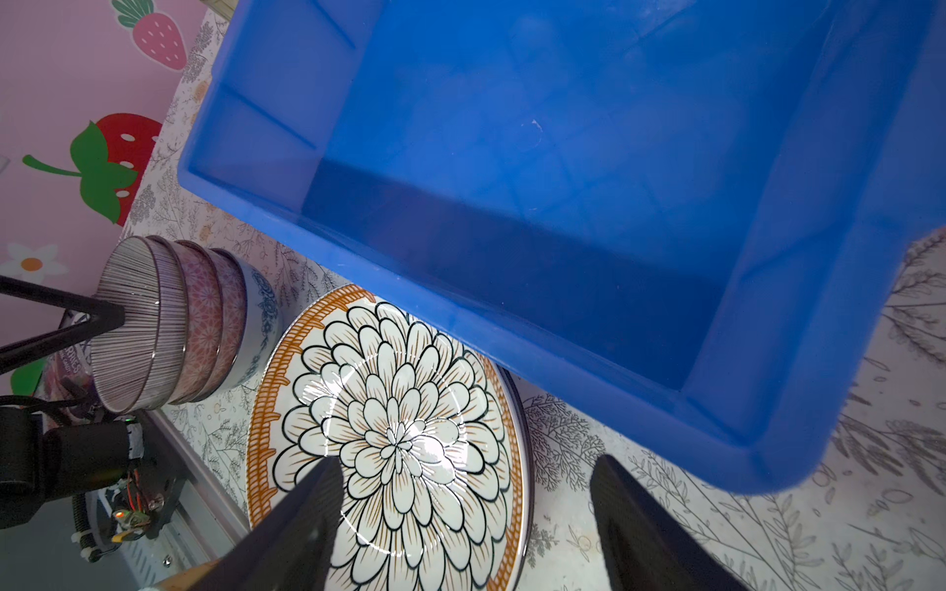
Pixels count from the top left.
### Does the TCP fall short of the petal-patterned plate located at [399, 440] after 0.14 metres along its heading? True or false?
false

### Does aligning the hand with the petal-patterned plate located at [399, 440] involve moving right? True or false?
false

